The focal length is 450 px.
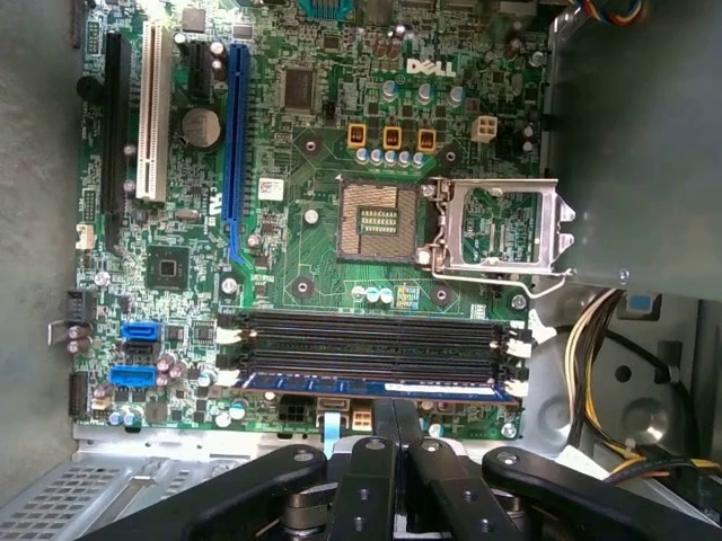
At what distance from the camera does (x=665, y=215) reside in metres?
0.158

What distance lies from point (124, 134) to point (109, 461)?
17.3 cm

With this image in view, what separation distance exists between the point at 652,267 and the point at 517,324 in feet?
0.296

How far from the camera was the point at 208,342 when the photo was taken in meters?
0.238

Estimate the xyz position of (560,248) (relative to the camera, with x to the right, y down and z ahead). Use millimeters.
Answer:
(97, -13, 217)

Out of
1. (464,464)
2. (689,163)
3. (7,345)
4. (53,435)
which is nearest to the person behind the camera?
(464,464)

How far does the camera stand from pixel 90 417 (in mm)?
237

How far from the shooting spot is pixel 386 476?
96mm

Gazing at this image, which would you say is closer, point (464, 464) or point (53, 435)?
point (464, 464)

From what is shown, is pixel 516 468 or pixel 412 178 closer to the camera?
pixel 516 468

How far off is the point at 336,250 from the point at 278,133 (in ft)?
0.226

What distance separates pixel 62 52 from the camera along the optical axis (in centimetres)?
21.8

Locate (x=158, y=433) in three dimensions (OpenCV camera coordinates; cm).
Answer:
(-11.5, 8.9, 25.0)

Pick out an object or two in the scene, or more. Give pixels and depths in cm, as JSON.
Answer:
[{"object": "ram", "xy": [384, 384], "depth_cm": 22.4}, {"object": "empty processor socket", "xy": [371, 218], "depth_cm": 23.8}]

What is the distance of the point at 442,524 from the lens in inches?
3.30

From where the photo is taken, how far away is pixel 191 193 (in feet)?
0.765

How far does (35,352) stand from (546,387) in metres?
0.269

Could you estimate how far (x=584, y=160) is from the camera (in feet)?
0.696
